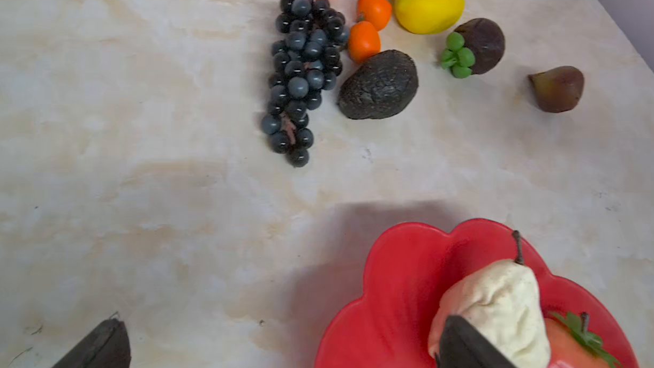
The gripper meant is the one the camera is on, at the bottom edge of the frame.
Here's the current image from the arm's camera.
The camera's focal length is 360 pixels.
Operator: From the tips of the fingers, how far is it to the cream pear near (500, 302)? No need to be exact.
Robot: 8 inches.
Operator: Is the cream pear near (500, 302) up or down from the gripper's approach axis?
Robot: Down.
